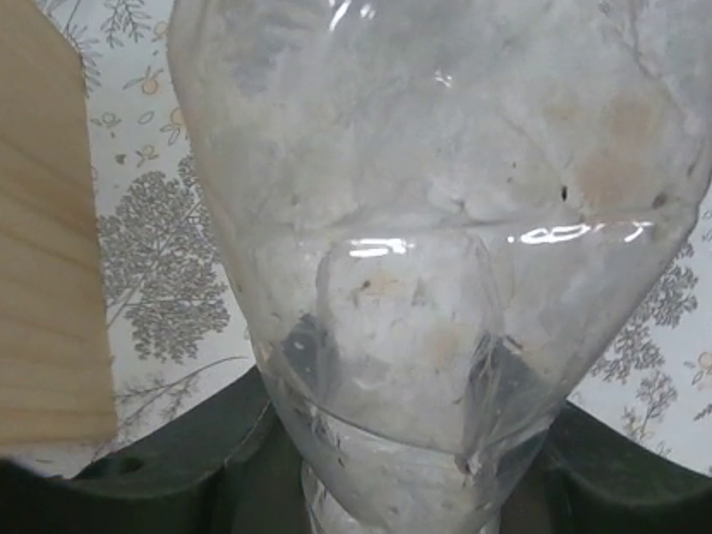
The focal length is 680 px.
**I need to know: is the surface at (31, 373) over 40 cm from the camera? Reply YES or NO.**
NO

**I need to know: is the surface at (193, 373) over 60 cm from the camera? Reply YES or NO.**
NO

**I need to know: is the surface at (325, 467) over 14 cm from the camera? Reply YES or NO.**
NO

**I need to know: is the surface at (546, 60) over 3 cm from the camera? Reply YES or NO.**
YES

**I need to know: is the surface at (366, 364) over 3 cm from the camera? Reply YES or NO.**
YES

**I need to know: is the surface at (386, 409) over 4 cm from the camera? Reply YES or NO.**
YES

